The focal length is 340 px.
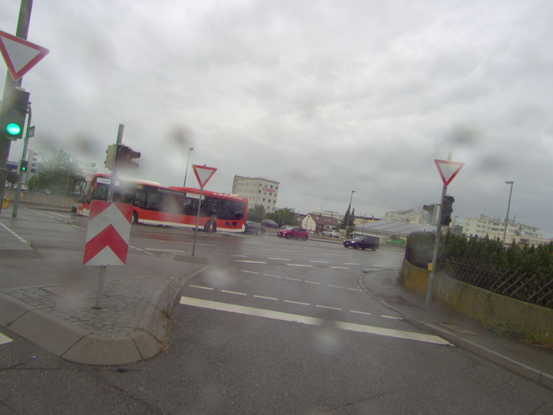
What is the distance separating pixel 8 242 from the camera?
850 cm

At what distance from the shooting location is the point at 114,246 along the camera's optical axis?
4163 millimetres

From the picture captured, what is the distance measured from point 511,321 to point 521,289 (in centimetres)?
68

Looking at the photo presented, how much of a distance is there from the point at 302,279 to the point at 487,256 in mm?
5295

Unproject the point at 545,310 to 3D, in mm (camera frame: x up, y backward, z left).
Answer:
(-1933, -6524, -5271)

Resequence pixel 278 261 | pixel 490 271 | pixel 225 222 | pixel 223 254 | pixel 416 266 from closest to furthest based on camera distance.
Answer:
pixel 490 271
pixel 416 266
pixel 223 254
pixel 278 261
pixel 225 222

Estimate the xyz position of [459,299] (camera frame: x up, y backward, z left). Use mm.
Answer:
(-2347, -8869, -4843)

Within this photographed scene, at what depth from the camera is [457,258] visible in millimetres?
9941

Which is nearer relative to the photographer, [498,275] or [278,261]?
[498,275]

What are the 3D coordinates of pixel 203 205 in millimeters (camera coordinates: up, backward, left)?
(135, -27928, 5969)

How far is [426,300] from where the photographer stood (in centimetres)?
1072

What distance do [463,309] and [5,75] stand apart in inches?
431

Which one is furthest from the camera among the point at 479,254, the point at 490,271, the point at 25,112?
the point at 479,254

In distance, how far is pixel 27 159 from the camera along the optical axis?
57.3ft

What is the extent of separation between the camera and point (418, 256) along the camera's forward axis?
12.3 metres

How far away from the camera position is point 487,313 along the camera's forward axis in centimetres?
766

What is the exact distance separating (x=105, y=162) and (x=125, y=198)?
1549cm

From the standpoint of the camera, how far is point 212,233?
24521 millimetres

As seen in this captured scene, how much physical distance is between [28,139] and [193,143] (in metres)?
5.06

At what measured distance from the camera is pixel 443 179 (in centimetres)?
970

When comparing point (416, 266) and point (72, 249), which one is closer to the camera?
point (72, 249)

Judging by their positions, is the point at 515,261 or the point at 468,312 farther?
the point at 468,312

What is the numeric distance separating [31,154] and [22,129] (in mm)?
13997
